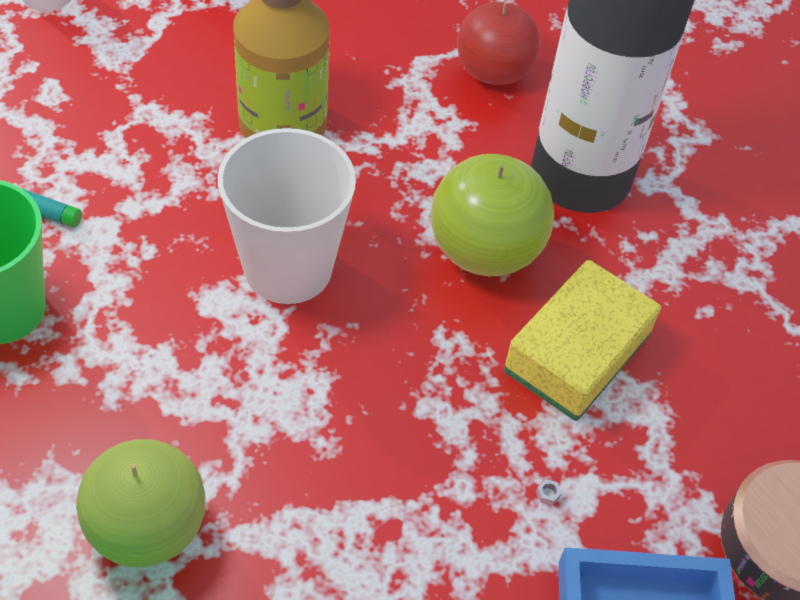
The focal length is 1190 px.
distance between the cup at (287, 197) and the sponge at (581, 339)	0.22 m.
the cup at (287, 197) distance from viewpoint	0.80 m.
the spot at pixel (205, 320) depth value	0.79 m.
